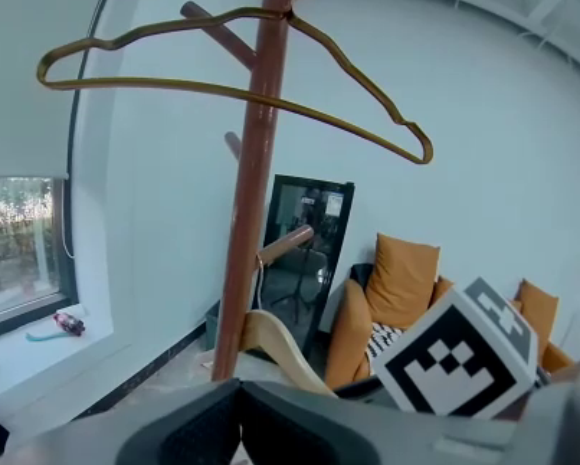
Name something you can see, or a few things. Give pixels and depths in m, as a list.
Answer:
- coat stand [254, 196]: 0.216 m

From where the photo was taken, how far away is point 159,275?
800mm

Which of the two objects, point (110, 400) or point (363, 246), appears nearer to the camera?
point (110, 400)

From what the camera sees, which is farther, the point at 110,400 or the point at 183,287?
the point at 183,287

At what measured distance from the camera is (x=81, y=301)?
1.940 ft

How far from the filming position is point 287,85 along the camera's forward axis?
1446 millimetres

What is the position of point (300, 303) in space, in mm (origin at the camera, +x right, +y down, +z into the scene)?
(63, 372, 1135)

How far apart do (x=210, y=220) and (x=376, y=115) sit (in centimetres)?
122.8

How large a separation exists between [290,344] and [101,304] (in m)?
0.770

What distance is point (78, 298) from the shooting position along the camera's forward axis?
593 millimetres

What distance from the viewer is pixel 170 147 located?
0.772 m

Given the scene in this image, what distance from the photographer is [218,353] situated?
0.774ft

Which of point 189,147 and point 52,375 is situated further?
point 189,147

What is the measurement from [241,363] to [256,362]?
101 mm

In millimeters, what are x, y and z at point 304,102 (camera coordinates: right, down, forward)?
(127, -872, 1437)

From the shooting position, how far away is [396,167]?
137.5 cm

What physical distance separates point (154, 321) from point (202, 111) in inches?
40.06

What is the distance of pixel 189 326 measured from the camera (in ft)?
3.604
